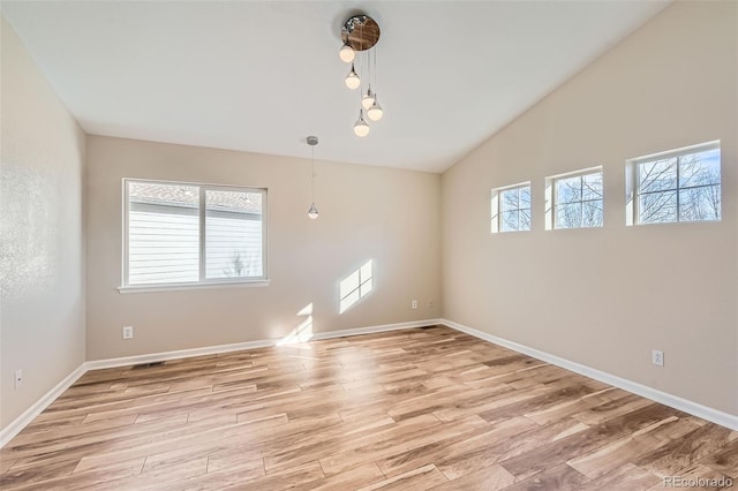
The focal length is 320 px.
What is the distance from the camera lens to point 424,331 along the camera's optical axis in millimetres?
4863

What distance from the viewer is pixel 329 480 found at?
177 centimetres

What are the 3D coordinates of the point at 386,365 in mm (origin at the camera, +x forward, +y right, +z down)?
(3475, 196, 1323)

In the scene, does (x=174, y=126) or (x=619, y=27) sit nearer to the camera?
(x=619, y=27)

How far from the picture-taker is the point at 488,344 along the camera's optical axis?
424cm

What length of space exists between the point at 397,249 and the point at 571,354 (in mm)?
2609

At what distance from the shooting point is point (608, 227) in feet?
9.93

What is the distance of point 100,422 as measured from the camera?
238 centimetres

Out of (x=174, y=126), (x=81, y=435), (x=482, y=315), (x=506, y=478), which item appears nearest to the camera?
(x=506, y=478)

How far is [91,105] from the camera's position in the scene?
9.79 ft

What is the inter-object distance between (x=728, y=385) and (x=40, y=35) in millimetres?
5552

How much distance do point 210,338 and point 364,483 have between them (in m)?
2.90

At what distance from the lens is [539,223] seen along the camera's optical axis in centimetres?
372

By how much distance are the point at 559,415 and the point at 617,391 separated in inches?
34.0

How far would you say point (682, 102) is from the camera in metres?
2.53

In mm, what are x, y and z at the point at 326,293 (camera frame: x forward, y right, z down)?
(4527, -602, 685)

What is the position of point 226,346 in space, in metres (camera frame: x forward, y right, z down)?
(3.97, -1.79, 1.26)

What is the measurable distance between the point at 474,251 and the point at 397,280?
4.10 feet

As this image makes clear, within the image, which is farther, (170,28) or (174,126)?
(174,126)

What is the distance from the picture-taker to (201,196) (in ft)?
12.9

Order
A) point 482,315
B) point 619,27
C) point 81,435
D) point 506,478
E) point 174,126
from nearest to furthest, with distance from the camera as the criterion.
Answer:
point 506,478 → point 81,435 → point 619,27 → point 174,126 → point 482,315

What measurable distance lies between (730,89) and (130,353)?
592 cm

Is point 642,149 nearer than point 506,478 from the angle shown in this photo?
No
